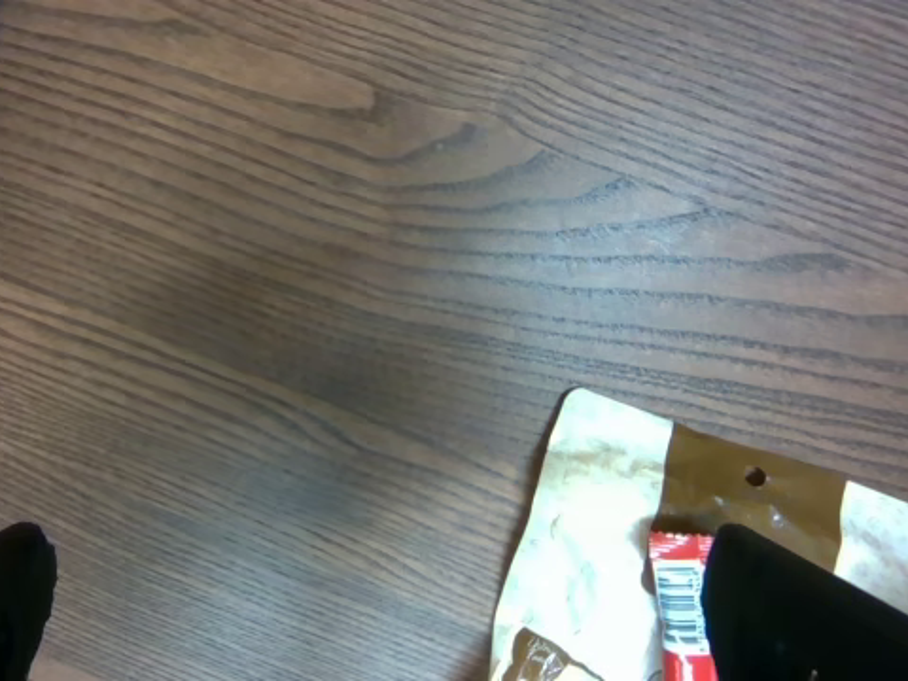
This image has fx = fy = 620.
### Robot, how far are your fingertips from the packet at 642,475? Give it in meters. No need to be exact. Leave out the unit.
0.19

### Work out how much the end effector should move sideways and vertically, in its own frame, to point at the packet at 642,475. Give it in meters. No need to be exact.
right 0.11; down 0.08

